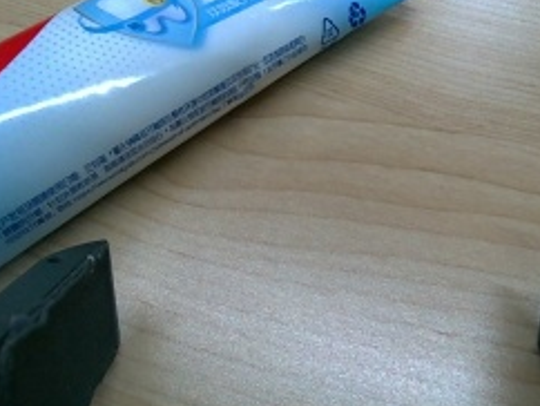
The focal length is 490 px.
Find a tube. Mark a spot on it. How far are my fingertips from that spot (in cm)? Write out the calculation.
Where the fingertips would meet: pixel (323, 262), depth ≈ 11.2 cm
Tube: pixel (39, 112), depth ≈ 9.6 cm
Ahead = object depth - fingertip depth = 9.6 - 11.2 = -1.6 cm
Right of the fingertips ≈ -5.8 cm
Down from the fingertips ≈ -3.1 cm
Total distance = sqrt(ahead^2 + right^2 + down^2) = sqrt((-1.6)^2 + (-5.8)^2 + (-3.1)^2) = 6.8 cm
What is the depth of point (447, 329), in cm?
10.3
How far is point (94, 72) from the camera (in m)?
0.102
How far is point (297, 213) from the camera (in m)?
0.117
